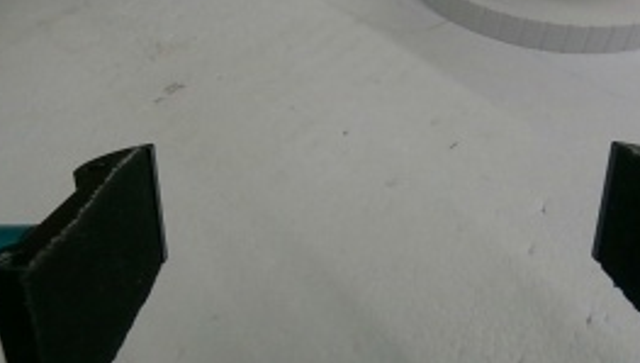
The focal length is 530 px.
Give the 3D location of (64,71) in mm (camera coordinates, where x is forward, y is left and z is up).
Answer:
(248, 121, 52)

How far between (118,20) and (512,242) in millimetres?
223

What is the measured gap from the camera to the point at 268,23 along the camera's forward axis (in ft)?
0.884

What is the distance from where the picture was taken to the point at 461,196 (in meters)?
0.195

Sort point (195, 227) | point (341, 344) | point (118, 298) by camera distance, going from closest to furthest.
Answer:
1. point (118, 298)
2. point (341, 344)
3. point (195, 227)

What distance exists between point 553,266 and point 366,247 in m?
0.062

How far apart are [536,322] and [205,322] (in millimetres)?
101

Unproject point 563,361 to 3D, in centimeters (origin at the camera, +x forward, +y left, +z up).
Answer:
(15.5, -7.1, -5.2)

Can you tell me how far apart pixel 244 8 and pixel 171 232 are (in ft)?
0.472

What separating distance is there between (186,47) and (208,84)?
3.2 centimetres

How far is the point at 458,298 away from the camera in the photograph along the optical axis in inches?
6.64

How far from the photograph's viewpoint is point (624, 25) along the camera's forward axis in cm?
24.0

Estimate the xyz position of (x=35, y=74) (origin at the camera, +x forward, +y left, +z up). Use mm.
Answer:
(248, 135, 51)

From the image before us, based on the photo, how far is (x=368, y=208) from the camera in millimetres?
192

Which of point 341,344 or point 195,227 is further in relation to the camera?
point 195,227

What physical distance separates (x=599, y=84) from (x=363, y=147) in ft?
0.372

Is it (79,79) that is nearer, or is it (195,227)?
(195,227)

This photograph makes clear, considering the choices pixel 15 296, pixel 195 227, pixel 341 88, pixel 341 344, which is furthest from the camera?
pixel 341 88

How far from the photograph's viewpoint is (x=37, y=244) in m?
0.068

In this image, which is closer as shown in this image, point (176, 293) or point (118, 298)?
point (118, 298)

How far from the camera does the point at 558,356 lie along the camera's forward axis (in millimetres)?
156

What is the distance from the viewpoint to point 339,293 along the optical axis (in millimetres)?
171

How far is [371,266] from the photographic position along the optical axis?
0.177 metres
